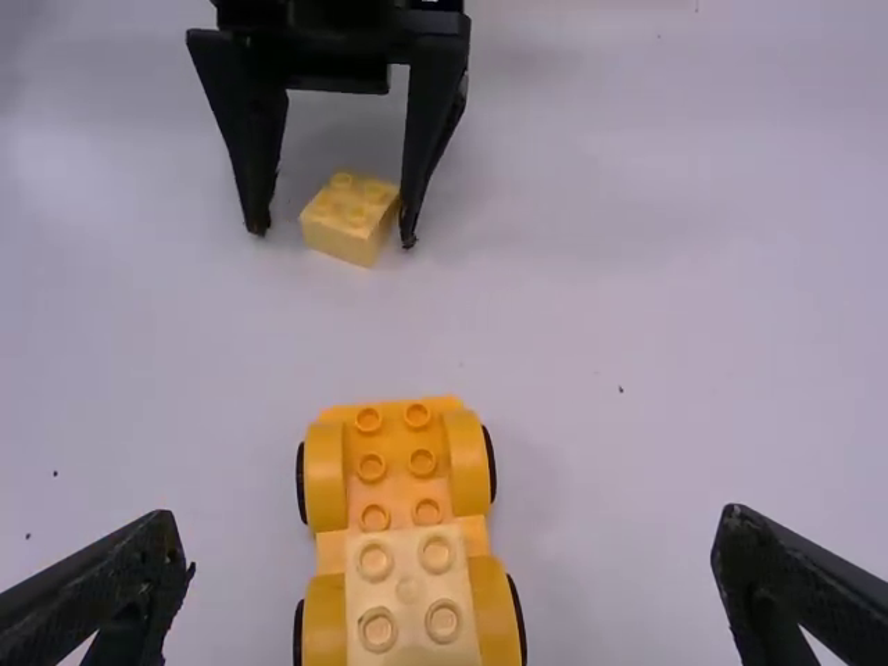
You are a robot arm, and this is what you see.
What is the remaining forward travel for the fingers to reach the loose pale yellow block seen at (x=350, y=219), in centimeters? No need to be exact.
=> Around 16 cm forward.
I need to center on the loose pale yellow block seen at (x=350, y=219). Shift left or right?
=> Left, judging by the image.
